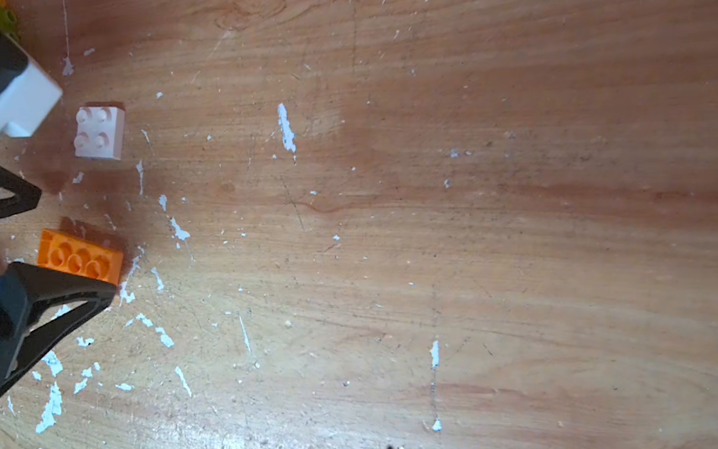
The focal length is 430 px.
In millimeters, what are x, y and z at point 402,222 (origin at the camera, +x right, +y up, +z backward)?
(20, 1, -242)

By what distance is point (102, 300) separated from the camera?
23.1 centimetres

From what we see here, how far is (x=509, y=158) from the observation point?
0.238 m

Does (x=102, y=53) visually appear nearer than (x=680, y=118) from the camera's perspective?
No

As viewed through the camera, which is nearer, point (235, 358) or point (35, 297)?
point (35, 297)

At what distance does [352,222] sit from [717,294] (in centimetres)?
15.6

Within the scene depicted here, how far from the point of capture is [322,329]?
0.244 m

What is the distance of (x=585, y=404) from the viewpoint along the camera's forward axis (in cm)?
22.8

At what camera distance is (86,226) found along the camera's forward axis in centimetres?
26.6

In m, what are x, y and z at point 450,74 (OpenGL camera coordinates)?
(0.043, 0.072, -0.244)

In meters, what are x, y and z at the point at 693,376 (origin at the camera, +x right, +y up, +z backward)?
(0.137, -0.062, -0.225)

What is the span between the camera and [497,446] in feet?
0.758

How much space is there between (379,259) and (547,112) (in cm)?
10.2

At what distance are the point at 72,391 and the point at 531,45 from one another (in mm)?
338

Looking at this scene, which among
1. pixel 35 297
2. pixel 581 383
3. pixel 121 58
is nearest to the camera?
pixel 35 297

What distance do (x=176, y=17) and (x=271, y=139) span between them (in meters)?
0.104

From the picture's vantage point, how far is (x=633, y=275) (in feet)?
0.753

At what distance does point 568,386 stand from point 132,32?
31.6cm

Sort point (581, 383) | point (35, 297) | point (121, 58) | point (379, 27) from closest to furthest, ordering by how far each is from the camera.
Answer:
1. point (35, 297)
2. point (581, 383)
3. point (379, 27)
4. point (121, 58)

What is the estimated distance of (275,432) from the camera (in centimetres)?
24.4

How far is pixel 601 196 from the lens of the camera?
23.3 centimetres

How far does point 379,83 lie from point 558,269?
12.3 cm
